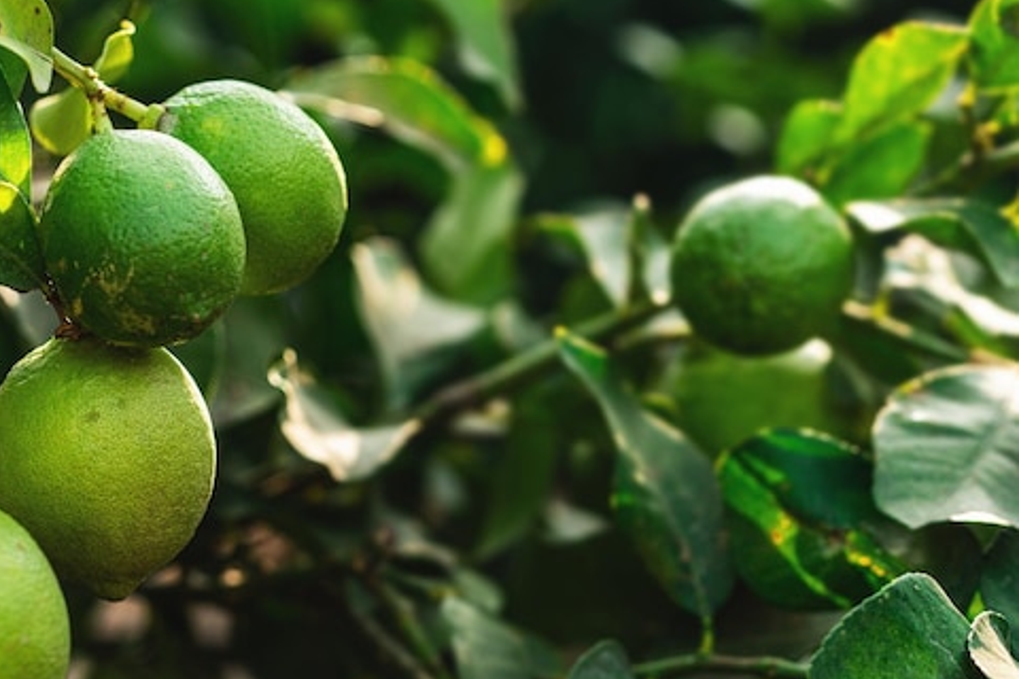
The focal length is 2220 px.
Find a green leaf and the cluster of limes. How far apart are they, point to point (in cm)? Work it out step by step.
Green leaf: pixel (661, 489), depth ≈ 55.4 cm
Cluster of limes: pixel (73, 431), depth ≈ 42.5 cm
Gap in the image plane ≈ 13.1 cm
Depth gap = 55.4 - 42.5 = 12.9 cm
Straight-line distance = sqrt(gap in the image plane^2 + depth gap^2) = sqrt(13.1^2 + 12.9^2) = 18.4 cm
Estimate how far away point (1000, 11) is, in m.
0.552
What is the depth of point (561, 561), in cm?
63.8
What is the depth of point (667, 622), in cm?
60.7
